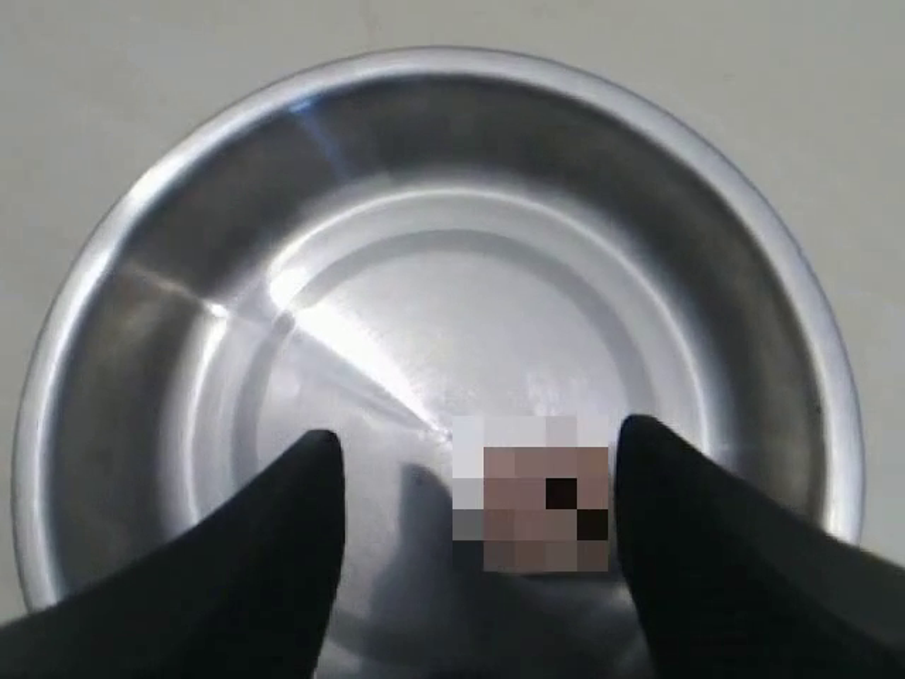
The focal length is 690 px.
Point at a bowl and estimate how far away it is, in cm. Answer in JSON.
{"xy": [403, 241], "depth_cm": 20.3}
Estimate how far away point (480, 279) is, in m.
0.200
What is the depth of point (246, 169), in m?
0.180
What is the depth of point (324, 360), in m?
0.198
